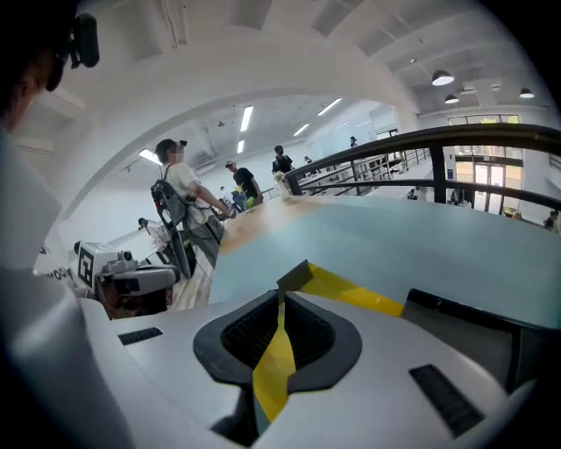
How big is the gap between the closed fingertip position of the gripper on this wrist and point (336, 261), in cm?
24.4

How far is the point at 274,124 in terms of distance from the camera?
13.394ft

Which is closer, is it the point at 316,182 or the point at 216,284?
the point at 216,284

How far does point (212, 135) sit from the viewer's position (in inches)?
131.32

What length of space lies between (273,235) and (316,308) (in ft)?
1.75

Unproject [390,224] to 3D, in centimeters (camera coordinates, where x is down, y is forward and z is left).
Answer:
(-0.3, 34.2, -33.5)

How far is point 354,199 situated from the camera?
0.65m

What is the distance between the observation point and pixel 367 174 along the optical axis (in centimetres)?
242.9

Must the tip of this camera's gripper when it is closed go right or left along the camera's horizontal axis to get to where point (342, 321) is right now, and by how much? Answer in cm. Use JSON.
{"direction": "right", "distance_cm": 4.0}

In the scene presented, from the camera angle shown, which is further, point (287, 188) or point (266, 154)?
point (266, 154)

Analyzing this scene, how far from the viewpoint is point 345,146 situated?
4181 millimetres

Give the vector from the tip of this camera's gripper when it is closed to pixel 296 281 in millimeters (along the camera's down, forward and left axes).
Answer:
(66, 157, -37)

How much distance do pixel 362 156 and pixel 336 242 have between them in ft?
1.88

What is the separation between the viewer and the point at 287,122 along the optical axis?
410.3 cm

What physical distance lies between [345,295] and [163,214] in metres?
1.27

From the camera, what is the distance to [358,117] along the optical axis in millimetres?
3360

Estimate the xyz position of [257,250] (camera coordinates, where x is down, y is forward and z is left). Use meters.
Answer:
(0.103, 0.526, 0.102)

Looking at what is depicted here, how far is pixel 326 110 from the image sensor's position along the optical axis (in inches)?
142.85

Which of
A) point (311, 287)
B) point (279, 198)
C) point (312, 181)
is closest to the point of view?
point (311, 287)

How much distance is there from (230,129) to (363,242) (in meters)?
4.75

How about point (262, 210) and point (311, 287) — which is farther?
point (262, 210)

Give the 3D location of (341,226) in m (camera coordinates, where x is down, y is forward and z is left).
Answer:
(0.006, 0.453, -0.214)

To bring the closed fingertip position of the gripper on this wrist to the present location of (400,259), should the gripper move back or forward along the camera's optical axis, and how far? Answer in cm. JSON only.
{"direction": "forward", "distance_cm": 11.4}

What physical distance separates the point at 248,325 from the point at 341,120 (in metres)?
5.81

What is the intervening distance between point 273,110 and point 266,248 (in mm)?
4477

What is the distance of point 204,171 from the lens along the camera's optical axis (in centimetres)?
453.7

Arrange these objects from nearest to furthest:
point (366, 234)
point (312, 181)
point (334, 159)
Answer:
point (366, 234), point (334, 159), point (312, 181)
